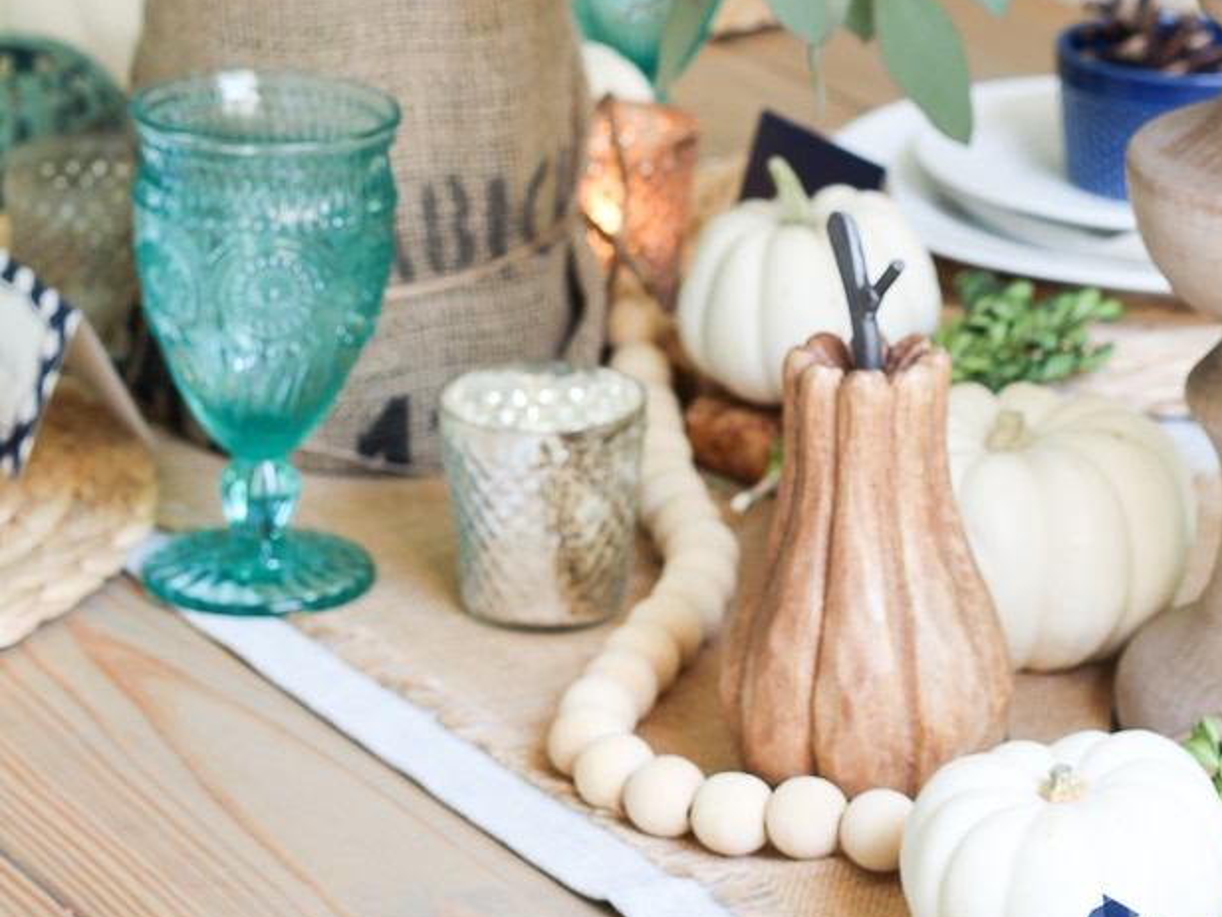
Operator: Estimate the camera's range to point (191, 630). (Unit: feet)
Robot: 4.5 feet.
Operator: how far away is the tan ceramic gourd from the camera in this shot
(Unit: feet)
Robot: 4.0 feet.
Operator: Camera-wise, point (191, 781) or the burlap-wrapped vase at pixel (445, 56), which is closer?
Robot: Point (191, 781).
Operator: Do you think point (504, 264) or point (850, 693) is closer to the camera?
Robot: Point (850, 693).
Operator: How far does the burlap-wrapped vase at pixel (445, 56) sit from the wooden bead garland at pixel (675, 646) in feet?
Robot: 0.8 feet.
